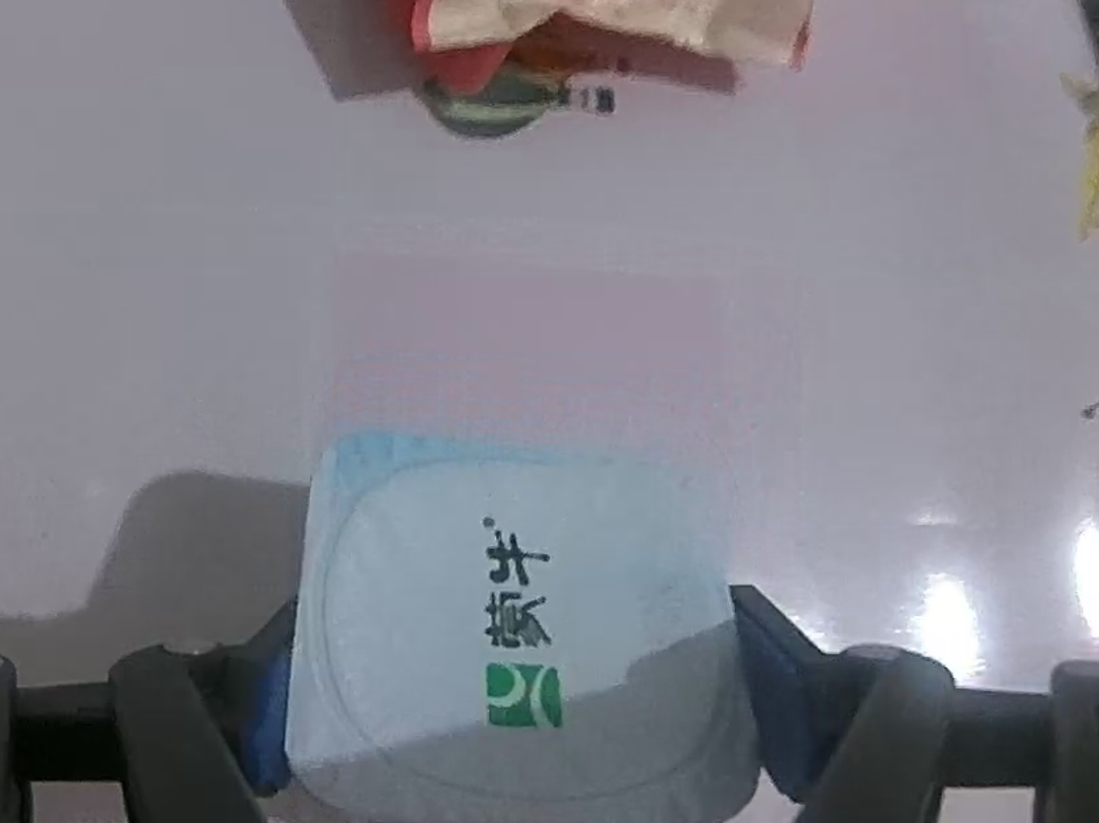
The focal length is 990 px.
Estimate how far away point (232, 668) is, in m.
0.100
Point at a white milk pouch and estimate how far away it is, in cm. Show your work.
Location: (517, 650)
Endpoints: (297, 618), (739, 666)
Apparent size = √((739 − 297)² + (666 − 618)²) = 445 px
Real size ≈ 5.6 cm
Depth = focal length × real size ÷ apparent size = 990 × 5.6 ÷ 445 = 12.5 cm
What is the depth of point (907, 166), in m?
0.262
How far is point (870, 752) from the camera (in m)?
0.077
